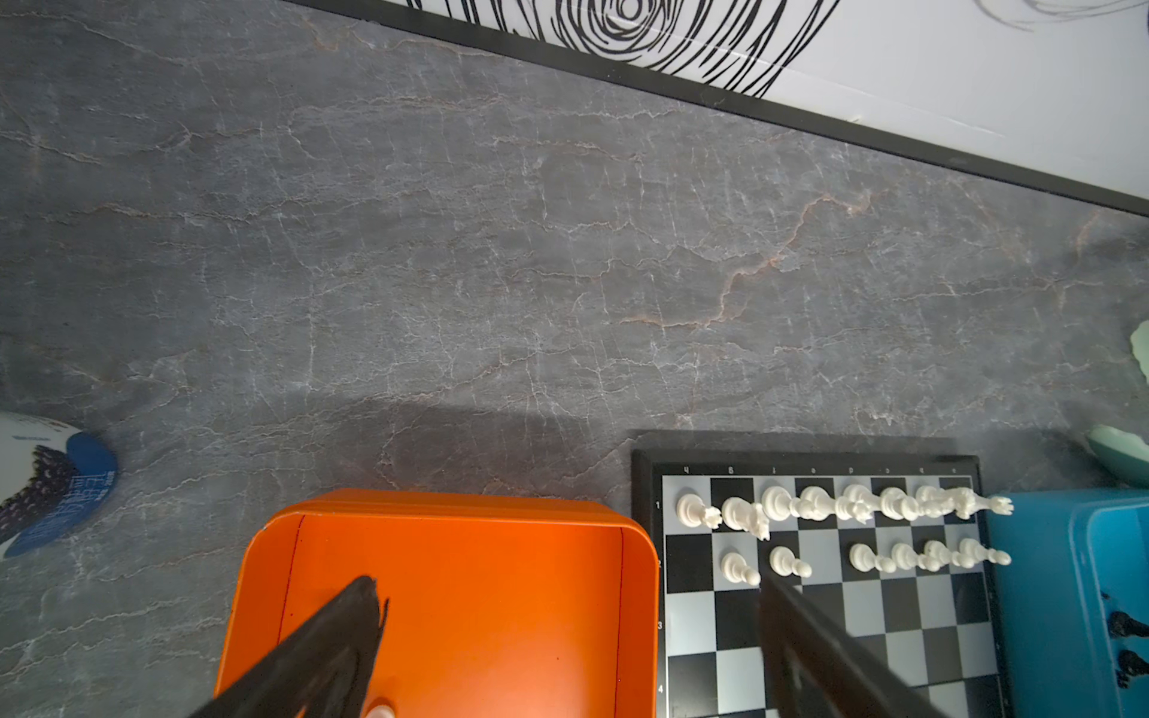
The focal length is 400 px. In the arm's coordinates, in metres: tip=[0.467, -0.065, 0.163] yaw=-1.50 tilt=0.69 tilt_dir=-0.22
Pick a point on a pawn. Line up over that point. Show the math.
Pawn: pixel (736, 569)
Where the gripper would land: (520, 525)
Error right in the image ≈ 0.134 m
Error up in the image ≈ -0.036 m
Image right, in the arm's axes = (cos(yaw), sin(yaw)) = (cos(-1.50), sin(-1.50)) = (0.071, -0.997)
Image up, in the arm's axes = (-sin(yaw), cos(yaw)) = (0.997, 0.071)
Move = error right × image right + error up × image up = 0.134 × (0.071, -0.997) + (-0.036) × (0.997, 0.071) = (-0.026, -0.136) m
Target = tip + move = (0.467, -0.065) + (-0.026, -0.136) = (0.441, -0.201) m
Distance to move = √((-0.026)² + (-0.136)²) = 0.138 m
Lined up already (within 0.02 m)? 0.138 ≥ 0.02, so no
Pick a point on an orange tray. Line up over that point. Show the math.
Orange tray: pixel (520, 584)
Where the gripper would land: (520, 525)
Error right in the image ≈ 0.007 m
Error up in the image ≈ -0.041 m
Image right, in the arm's axes = (cos(yaw), sin(yaw)) = (cos(-1.50), sin(-1.50)) = (0.071, -0.997)
Image up, in the arm's axes = (-sin(yaw), cos(yaw)) = (0.997, 0.071)
Move = error right × image right + error up × image up = 0.007 × (0.071, -0.997) + (-0.041) × (0.997, 0.071) = (-0.040, -0.010) m
Target = tip + move = (0.467, -0.065) + (-0.040, -0.010) = (0.427, -0.075) m
Distance to move = √((-0.040)² + (-0.010)²) = 0.041 m
Lined up already (within 0.02 m)? 0.041 ≥ 0.02, so no
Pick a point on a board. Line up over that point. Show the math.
Board: pixel (919, 617)
Where the gripper would land: (520, 525)
Error right in the image ≈ 0.279 m
Error up in the image ≈ -0.075 m
Image right, in the arm's axes = (cos(yaw), sin(yaw)) = (cos(-1.50), sin(-1.50)) = (0.071, -0.997)
Image up, in the arm's axes = (-sin(yaw), cos(yaw)) = (0.997, 0.071)
Move = error right × image right + error up × image up = 0.279 × (0.071, -0.997) + (-0.075) × (0.997, 0.071) = (-0.055, -0.283) m
Target = tip + move = (0.467, -0.065) + (-0.055, -0.283) = (0.412, -0.348) m
Distance to move = √((-0.055)² + (-0.283)²) = 0.288 m
Lined up already (within 0.02 m)? 0.288 ≥ 0.02, so no
